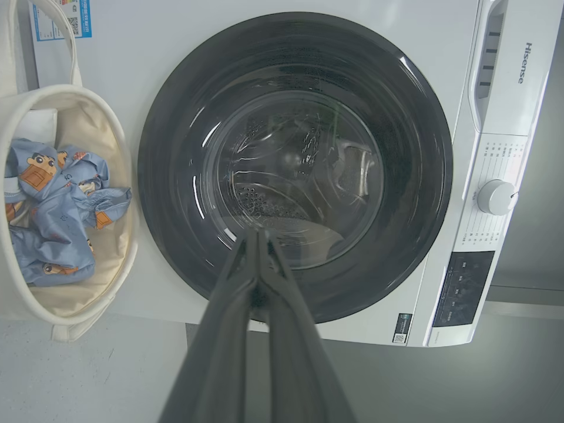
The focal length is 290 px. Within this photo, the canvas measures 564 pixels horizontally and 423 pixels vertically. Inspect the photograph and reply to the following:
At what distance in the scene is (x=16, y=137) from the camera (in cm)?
34.0

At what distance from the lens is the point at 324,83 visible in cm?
43.9

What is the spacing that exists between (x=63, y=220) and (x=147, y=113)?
0.211m

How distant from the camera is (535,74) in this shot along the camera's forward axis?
15.58 inches

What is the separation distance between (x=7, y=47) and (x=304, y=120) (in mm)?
386

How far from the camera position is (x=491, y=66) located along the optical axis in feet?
1.317

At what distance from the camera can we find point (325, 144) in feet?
1.587

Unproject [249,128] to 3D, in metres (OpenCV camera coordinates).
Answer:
(-0.054, -0.139, 0.486)

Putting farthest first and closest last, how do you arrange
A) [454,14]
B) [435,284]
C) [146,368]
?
[146,368] → [435,284] → [454,14]

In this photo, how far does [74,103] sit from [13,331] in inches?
16.75

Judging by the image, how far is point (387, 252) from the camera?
0.476 m

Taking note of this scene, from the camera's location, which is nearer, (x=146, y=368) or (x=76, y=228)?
(x=76, y=228)

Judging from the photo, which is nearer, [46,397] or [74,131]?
[74,131]

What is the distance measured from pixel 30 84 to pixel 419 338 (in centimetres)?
81.9

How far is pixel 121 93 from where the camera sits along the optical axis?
45.5 cm

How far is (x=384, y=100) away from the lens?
41.6 cm

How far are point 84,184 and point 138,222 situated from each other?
11.2 cm

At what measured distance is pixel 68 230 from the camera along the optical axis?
0.371 meters

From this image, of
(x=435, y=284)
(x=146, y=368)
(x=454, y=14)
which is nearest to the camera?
(x=454, y=14)

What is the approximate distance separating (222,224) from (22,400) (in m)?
0.514

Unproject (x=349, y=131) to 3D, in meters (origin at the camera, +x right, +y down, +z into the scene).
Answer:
(0.109, -0.127, 0.468)

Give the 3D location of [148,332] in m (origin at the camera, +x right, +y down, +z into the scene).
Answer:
(-0.474, 0.434, 1.005)
